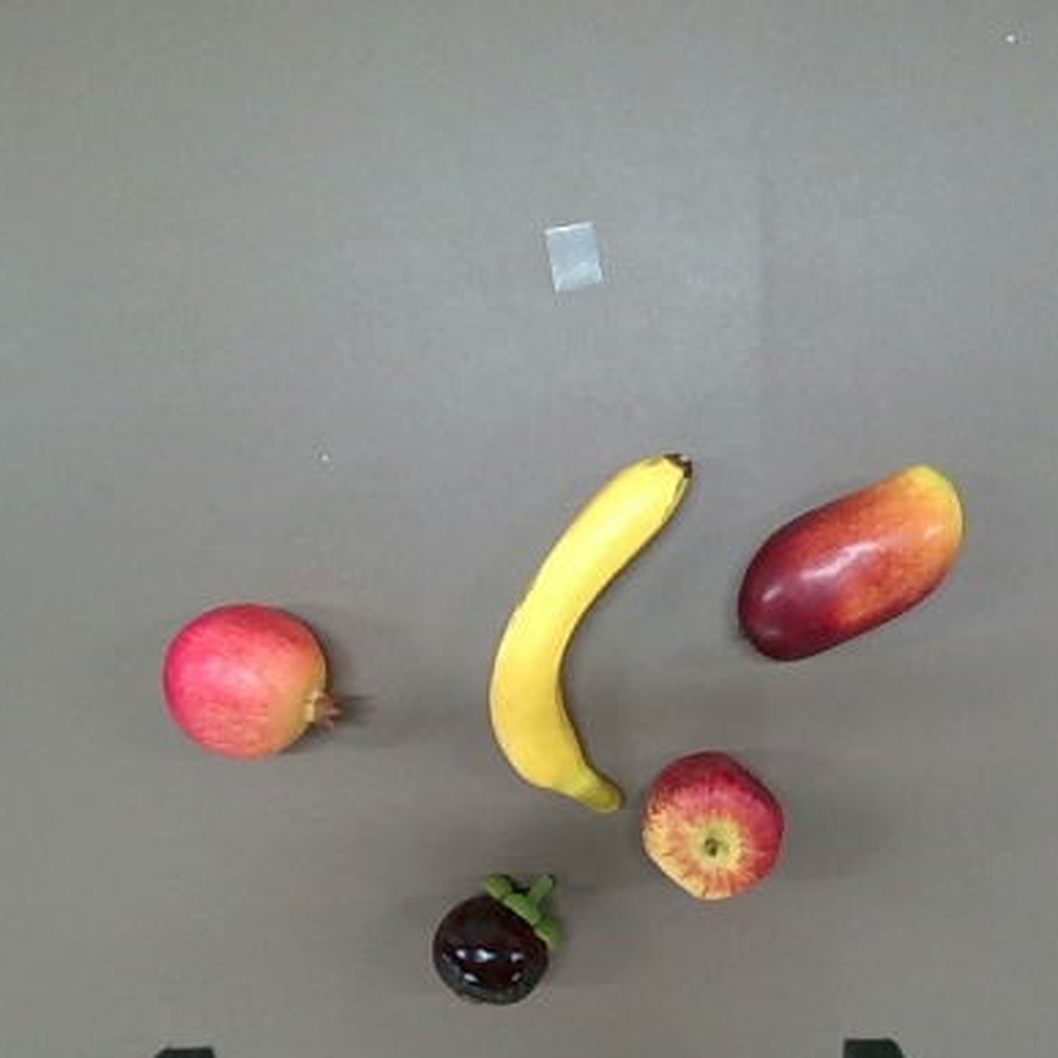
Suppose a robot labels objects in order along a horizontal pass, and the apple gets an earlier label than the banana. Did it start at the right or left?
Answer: right
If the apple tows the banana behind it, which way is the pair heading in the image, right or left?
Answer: right
